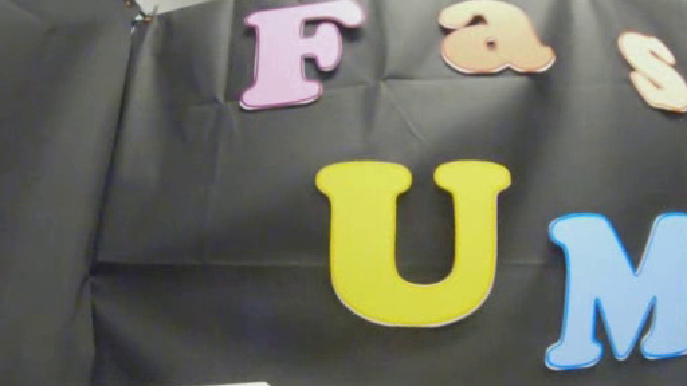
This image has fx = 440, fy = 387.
checking depth order, the spot at (472, 74) or the spot at (161, 378) nearer the camera?
=> spot at (161, 378)
Is the spot at (377, 6) out past 1700 millimetres from the camera?
=> no
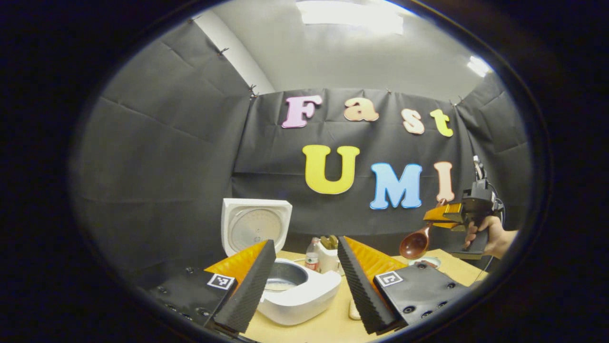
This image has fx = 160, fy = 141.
checking depth order, the spoon seen at (415, 244) or the spot at (270, 212) nearer the camera?
=> spoon seen at (415, 244)
Is the spot at (298, 72) out past 5000 millimetres from the camera?
=> no
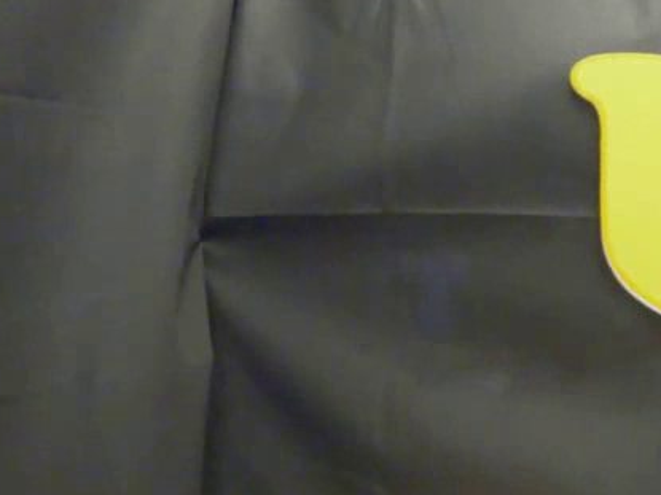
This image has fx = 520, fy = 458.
Is the spot at (185, 481) out past 310 millimetres from the camera?
=> yes
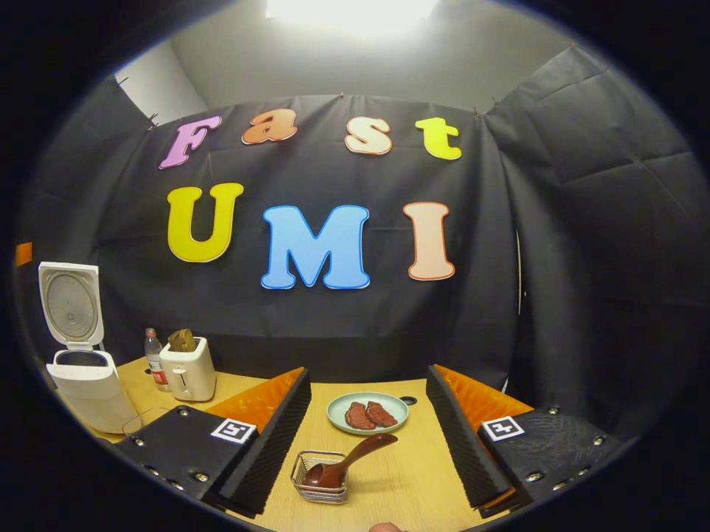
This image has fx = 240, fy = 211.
Is the pale green plate seen at (336, 414) out past 300 millimetres from the camera?
=> yes
